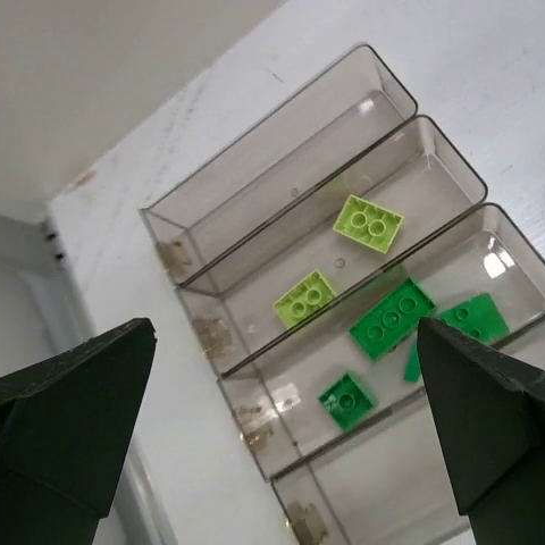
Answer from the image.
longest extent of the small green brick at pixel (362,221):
5 cm
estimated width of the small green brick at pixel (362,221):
3 cm
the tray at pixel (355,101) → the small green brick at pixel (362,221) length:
12 cm
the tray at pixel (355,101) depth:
39 cm
